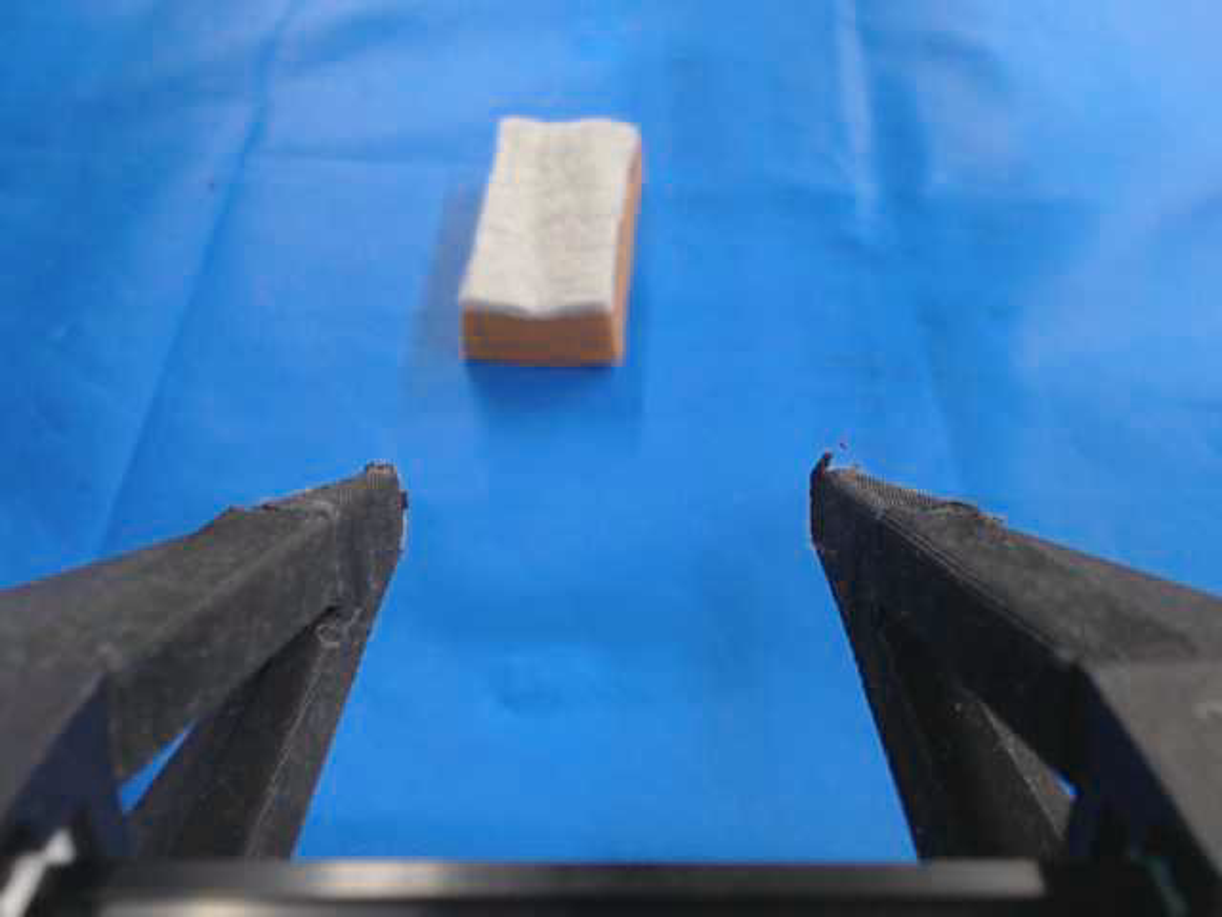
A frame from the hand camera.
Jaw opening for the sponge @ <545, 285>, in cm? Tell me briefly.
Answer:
The true width of the sponge @ <545, 285> is 5.7 centimetres.
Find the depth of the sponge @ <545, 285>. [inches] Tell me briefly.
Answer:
In this image, the depth of the sponge @ <545, 285> is roughly 16.6 inches.
